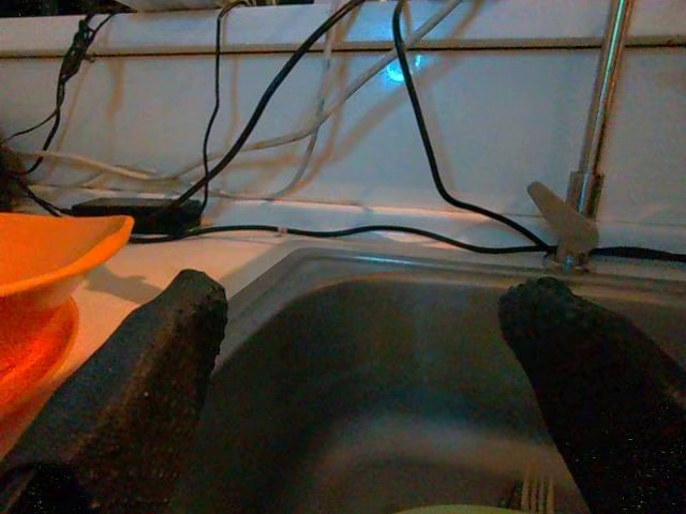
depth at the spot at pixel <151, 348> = 6.8 centimetres
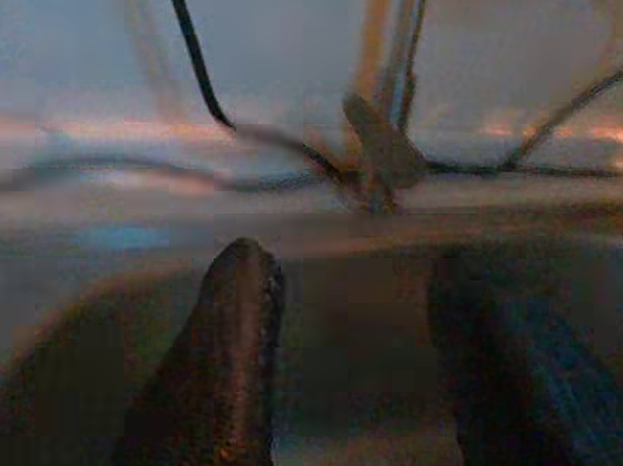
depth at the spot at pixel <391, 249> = 34.4 centimetres
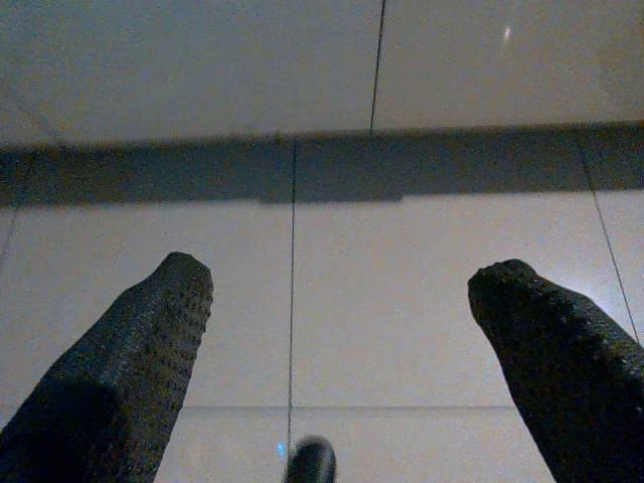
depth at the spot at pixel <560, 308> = 7.2 centimetres
